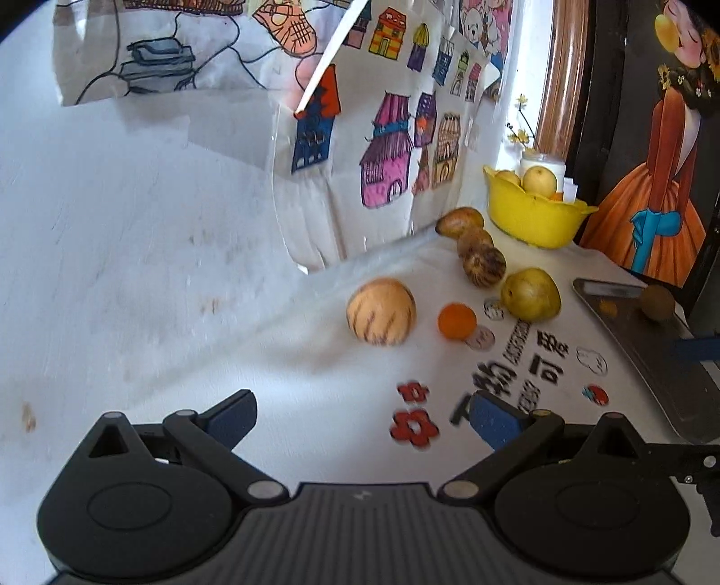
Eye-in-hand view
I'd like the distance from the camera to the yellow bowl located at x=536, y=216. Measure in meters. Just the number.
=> 0.459
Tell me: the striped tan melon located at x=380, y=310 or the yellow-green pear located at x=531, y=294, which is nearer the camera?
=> striped tan melon
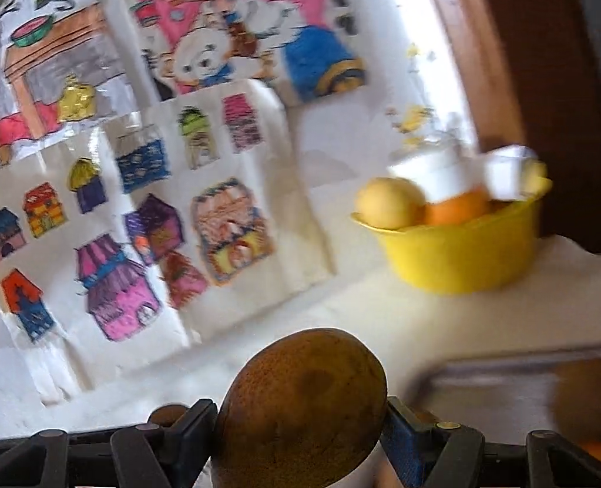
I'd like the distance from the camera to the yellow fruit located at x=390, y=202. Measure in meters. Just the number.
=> 0.403
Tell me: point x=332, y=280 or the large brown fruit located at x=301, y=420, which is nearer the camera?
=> large brown fruit located at x=301, y=420
